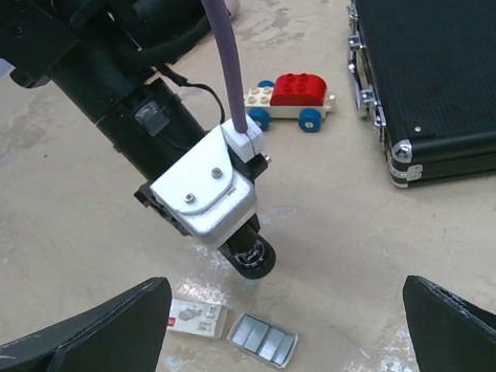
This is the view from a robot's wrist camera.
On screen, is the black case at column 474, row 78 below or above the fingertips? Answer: above
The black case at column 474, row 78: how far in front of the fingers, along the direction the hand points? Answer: about 29.7 centimeters
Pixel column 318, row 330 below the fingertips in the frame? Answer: yes
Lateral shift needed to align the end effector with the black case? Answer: right 18.5 centimeters
